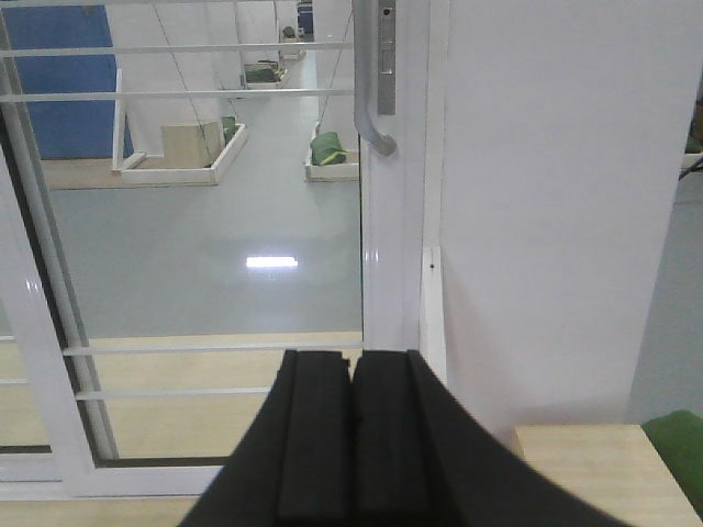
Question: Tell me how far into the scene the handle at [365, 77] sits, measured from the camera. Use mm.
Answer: Roughly 839mm.

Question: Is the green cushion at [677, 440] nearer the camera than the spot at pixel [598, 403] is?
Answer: no

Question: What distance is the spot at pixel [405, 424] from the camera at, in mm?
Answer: Around 91mm.

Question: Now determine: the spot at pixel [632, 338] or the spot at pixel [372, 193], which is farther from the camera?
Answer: Farther: the spot at pixel [632, 338]

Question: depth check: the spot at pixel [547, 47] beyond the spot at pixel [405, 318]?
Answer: no

